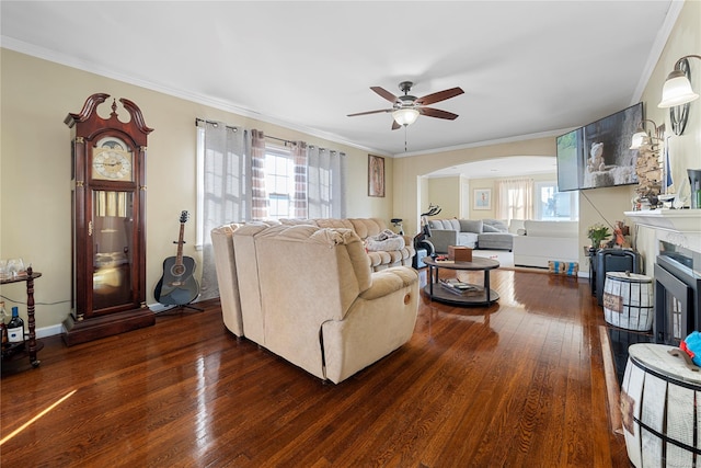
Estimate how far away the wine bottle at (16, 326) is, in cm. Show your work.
Opposite edges: (15, 305), (15, 343)
Real span ≈ 27.6 cm
Span in pixels = 343 - 305 = 38 px
Focal length ≈ 300 px
Distance = focal length × real span / span in pixels = 300 × 27.6 / 38 = 217.9 cm
